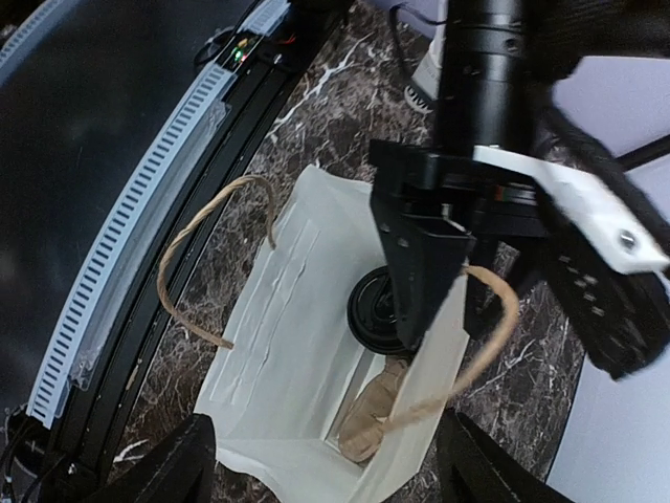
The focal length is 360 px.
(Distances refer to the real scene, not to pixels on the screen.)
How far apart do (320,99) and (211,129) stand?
0.17m

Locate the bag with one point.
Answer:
[283,346]

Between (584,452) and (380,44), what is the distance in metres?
0.84

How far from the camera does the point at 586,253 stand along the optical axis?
0.09m

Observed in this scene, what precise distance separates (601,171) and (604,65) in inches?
27.89

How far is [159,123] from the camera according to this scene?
16.47 inches

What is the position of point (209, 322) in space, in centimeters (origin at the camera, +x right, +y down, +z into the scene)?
(-13.4, 8.2, 39.8)

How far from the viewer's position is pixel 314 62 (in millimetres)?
505

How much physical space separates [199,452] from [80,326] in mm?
370

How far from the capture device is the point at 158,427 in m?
0.36

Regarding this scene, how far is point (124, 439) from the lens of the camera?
34.1 cm

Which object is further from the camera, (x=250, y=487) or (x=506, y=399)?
(x=506, y=399)

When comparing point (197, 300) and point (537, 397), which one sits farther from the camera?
point (537, 397)

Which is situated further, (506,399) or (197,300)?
(506,399)

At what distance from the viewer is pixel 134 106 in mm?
411

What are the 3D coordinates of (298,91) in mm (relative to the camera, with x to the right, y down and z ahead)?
(-38, -233, 486)

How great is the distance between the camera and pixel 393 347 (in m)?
0.33

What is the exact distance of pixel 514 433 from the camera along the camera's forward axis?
49.1 cm

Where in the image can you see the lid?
(382, 309)
